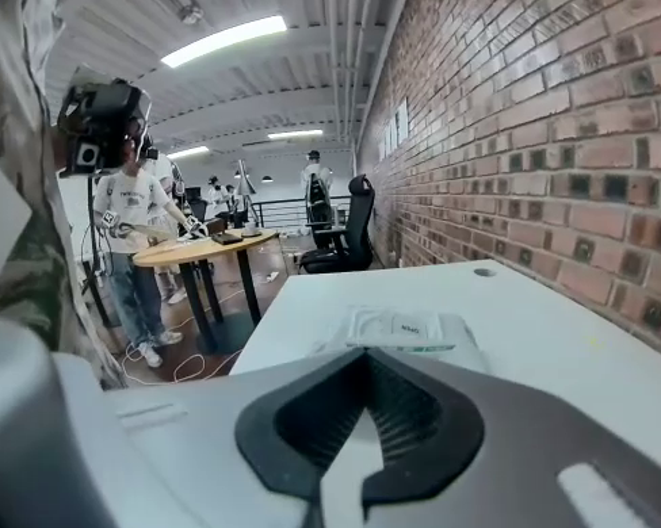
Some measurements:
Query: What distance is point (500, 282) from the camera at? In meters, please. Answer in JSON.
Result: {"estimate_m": 0.37}
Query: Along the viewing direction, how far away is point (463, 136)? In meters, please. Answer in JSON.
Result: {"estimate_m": 0.55}
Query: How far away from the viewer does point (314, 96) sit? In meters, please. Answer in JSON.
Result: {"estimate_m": 3.09}
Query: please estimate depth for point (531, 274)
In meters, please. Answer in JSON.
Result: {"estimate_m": 0.35}
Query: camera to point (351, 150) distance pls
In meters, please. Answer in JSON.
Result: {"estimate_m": 4.15}
